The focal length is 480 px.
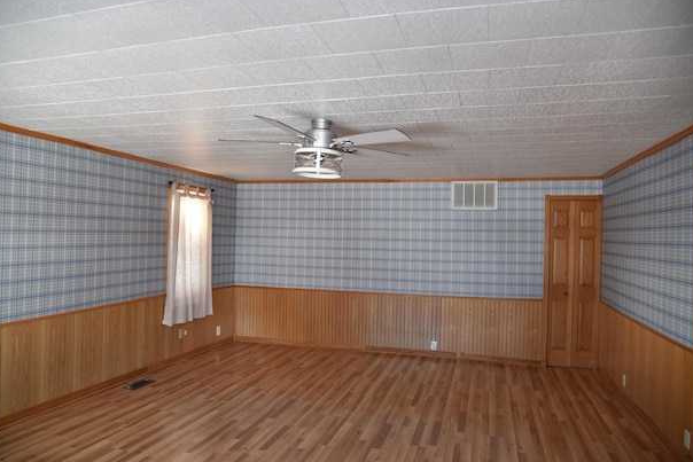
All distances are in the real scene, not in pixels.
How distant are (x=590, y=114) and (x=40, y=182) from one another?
14.6ft

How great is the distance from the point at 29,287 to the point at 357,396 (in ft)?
10.5

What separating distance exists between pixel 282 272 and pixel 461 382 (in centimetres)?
314

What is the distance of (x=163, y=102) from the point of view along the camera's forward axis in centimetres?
306

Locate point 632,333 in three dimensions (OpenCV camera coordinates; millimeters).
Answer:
(2755, 983, 4634)

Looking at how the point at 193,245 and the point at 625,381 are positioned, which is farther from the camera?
the point at 193,245

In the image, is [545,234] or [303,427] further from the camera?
[545,234]

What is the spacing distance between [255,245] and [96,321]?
9.70 feet

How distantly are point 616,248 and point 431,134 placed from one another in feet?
9.62

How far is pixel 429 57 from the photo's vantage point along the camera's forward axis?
7.33 ft

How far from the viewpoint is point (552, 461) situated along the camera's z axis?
11.4ft

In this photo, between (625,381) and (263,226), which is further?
(263,226)

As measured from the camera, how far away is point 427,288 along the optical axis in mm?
6720

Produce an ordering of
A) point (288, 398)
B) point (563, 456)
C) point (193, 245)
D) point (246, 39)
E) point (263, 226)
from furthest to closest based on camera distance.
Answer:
point (263, 226) → point (193, 245) → point (288, 398) → point (563, 456) → point (246, 39)

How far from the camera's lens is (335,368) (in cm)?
594

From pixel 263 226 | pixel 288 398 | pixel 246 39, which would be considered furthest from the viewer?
pixel 263 226

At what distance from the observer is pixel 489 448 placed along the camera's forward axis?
12.1 feet

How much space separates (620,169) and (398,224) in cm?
282

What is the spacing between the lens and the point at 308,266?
7194 mm

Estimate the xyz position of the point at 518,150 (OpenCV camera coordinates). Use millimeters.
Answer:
(1603, -751, 4483)

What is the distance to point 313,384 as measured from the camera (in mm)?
5270

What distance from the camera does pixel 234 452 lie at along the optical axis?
354 cm

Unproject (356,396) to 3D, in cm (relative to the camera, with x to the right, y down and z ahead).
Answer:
(10, 170, 492)
